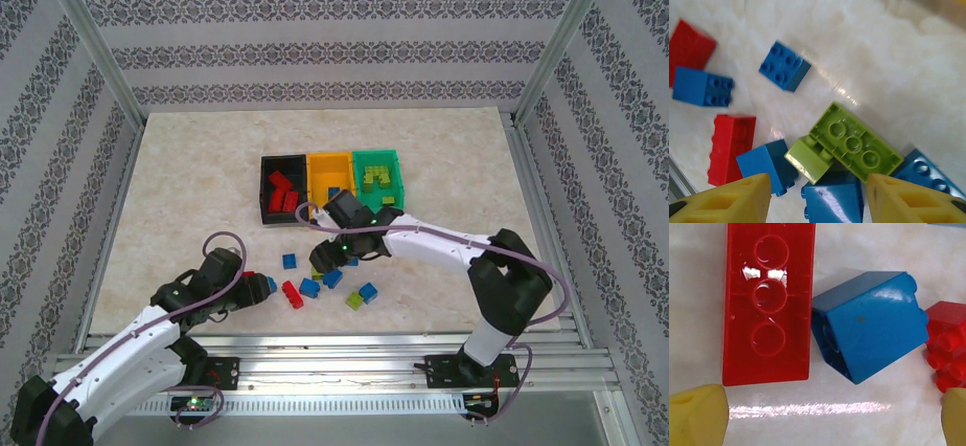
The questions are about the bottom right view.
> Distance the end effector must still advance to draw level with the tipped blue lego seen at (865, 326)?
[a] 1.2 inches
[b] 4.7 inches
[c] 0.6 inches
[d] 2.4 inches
a
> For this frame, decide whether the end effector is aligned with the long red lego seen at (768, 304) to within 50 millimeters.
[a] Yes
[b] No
a
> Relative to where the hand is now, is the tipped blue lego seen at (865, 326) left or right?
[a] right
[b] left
a
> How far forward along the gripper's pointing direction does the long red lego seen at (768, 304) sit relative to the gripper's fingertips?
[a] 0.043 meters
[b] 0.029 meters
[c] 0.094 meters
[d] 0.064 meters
b
